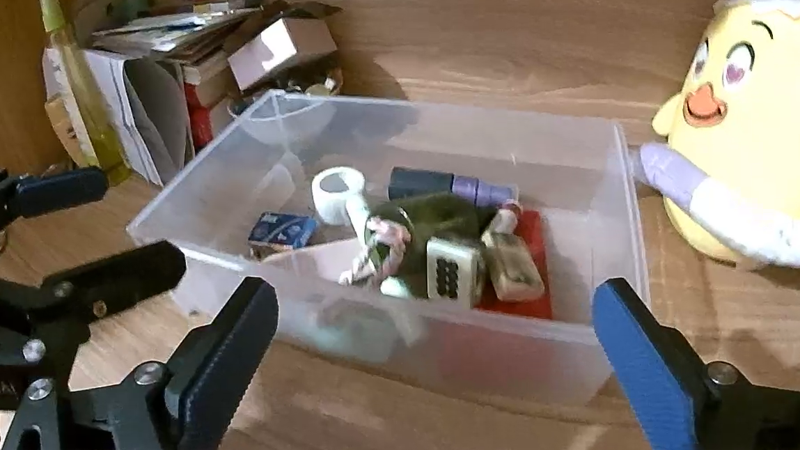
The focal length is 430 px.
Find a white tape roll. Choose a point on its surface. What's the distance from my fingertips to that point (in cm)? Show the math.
Where the fingertips would meet: pixel (435, 288), depth ≈ 12.9 cm
White tape roll: pixel (337, 183), depth ≈ 30.7 cm
Ahead = object depth - fingertip depth = 30.7 - 12.9 = 17.8 cm
Right of the fingertips ≈ -7.0 cm
Down from the fingertips ≈ -2.7 cm
Distance = √(ahead² + right² + down²) = √(17.8² + (-7.0)² + (-2.7)²) = 19.3 cm
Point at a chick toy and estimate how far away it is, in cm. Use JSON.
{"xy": [762, 124], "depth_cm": 17.8}
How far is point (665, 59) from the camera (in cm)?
30.8
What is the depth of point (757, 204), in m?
0.176
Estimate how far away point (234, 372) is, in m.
0.079
